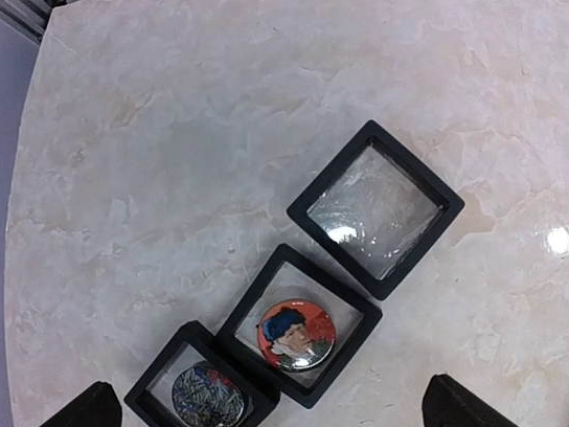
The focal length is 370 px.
check: width of the black square box at 377,208 < 95 mm?
a. No b. Yes
=> b
What's the range from the camera to the black square box at 377,208?
a. 379 mm b. 198 mm c. 104 mm
=> b
